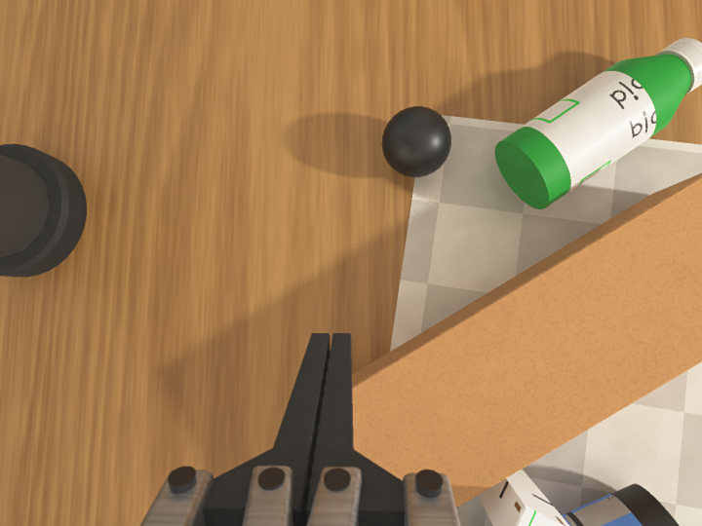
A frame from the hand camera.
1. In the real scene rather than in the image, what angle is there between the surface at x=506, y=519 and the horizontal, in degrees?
90
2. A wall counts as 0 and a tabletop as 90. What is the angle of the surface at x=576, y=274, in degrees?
90
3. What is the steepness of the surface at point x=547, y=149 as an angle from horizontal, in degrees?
5
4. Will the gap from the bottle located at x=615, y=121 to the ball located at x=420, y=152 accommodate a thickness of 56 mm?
Nope.
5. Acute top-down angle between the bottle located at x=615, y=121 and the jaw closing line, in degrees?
34
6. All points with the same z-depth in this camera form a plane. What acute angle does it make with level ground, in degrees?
7
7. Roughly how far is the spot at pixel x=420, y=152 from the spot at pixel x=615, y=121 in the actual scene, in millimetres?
106
